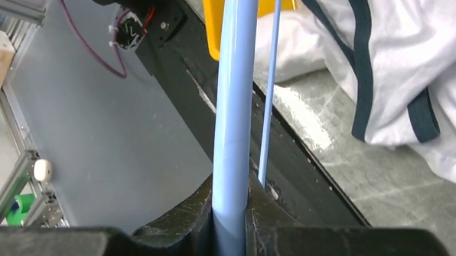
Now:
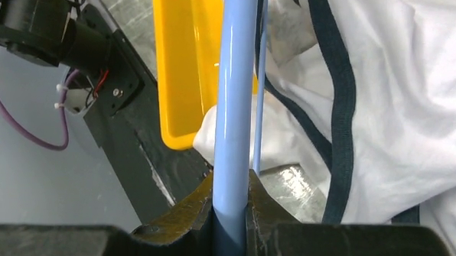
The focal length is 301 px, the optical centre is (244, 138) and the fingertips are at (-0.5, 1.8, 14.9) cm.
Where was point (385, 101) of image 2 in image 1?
[391, 10]
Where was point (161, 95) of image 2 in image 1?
[207, 12]
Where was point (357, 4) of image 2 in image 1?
out of view
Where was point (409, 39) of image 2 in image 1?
out of view
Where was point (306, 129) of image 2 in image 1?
[329, 28]
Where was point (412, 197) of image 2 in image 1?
[423, 84]
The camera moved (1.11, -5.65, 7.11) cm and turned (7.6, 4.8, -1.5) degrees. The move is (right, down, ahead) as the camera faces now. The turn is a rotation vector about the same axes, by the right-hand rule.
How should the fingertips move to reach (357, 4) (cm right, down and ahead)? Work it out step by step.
In image 1: out of view, so can't triangulate
Estimated depth ≈ 19.3 cm
Right of the camera = (x − centre x) × depth ÷ focal length = (357 − 244) × 19.3 ÷ 301 = 7.2 cm
Down from the camera = (y − centre y) × depth ÷ focal length = (4 − 138) × 19.3 ÷ 301 = -8.6 cm
Offset = (right, down, depth) − fingertips = (7.2, -8.6, 19.3) − (-0.5, 1.8, 14.9) = (7.7, -10.4, 4.4) cm
Between the fingers? no
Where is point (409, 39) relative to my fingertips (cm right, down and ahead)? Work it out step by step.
In image 1: out of view, so can't triangulate
Estimated depth ≈ 18.4 cm
Right of the camera = (x − centre x) × depth ÷ focal length = (409 − 244) × 18.4 ÷ 301 = 10.1 cm
Down from the camera = (y − centre y) × depth ÷ focal length = (39 − 138) × 18.4 ÷ 301 = -6.1 cm
Offset = (right, down, depth) − fingertips = (10.1, -6.1, 18.4) − (-0.5, 1.8, 14.9) = (10.6, -7.9, 3.5) cm
Between the fingers? no
